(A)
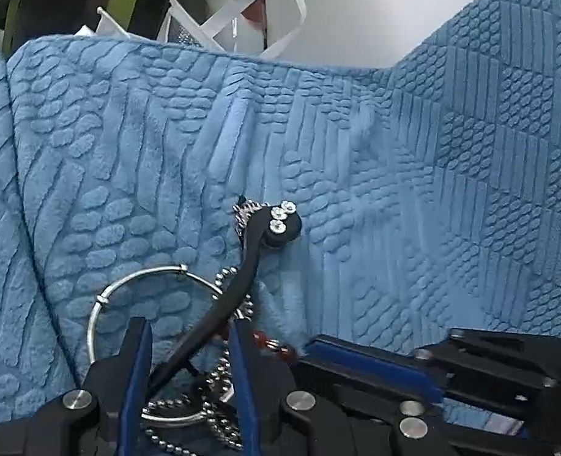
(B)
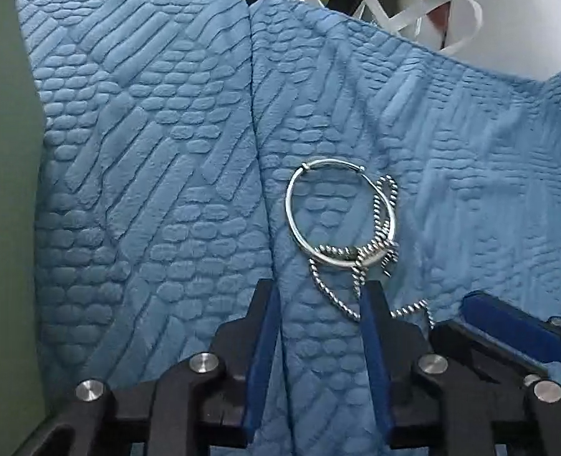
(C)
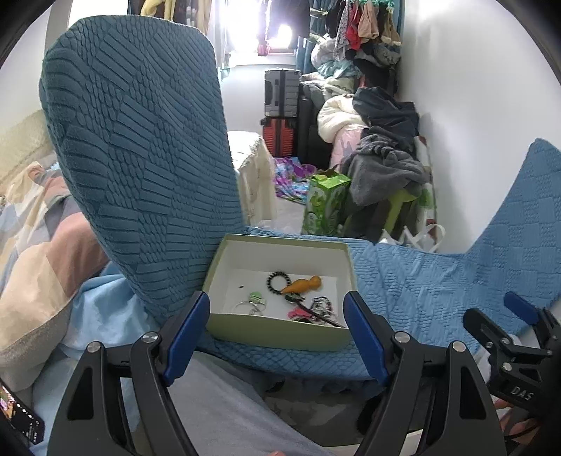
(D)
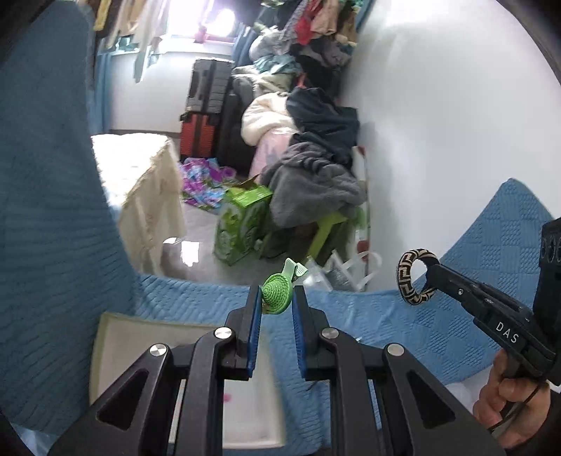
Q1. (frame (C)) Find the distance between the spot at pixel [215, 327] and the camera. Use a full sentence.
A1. The distance from the camera to the spot at pixel [215, 327] is 319 millimetres.

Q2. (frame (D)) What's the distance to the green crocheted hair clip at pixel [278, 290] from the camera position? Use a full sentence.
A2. The green crocheted hair clip at pixel [278, 290] sits 121 millimetres from the camera.

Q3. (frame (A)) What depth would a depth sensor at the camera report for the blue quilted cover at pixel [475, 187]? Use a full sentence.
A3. The camera sees the blue quilted cover at pixel [475, 187] at a depth of 348 millimetres.

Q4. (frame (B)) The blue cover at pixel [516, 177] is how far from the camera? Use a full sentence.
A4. Measured from the camera, the blue cover at pixel [516, 177] is 300 millimetres away.

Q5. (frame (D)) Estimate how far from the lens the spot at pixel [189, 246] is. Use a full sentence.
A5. The distance from the camera to the spot at pixel [189, 246] is 1012 millimetres.

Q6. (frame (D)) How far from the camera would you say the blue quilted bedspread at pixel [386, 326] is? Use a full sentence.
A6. The z-distance from the camera to the blue quilted bedspread at pixel [386, 326] is 478 millimetres.

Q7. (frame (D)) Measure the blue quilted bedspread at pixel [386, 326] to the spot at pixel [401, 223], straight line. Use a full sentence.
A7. The distance separating the blue quilted bedspread at pixel [386, 326] and the spot at pixel [401, 223] is roughly 431 millimetres.

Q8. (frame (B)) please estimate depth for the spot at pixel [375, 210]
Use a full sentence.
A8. The range from the camera to the spot at pixel [375, 210] is 221 millimetres.

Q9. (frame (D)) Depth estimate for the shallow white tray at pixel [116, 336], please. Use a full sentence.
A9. The shallow white tray at pixel [116, 336] sits 239 millimetres from the camera.

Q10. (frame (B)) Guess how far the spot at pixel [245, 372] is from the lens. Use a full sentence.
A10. The spot at pixel [245, 372] lies at roughly 82 millimetres from the camera.

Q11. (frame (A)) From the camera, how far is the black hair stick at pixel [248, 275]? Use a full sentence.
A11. From the lens, the black hair stick at pixel [248, 275] is about 155 millimetres away.

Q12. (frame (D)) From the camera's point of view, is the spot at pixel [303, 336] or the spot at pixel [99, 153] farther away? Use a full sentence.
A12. Of the spot at pixel [99, 153] and the spot at pixel [303, 336], the one sitting further away is the spot at pixel [99, 153].

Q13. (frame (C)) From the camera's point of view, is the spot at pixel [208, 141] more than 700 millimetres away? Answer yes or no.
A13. no

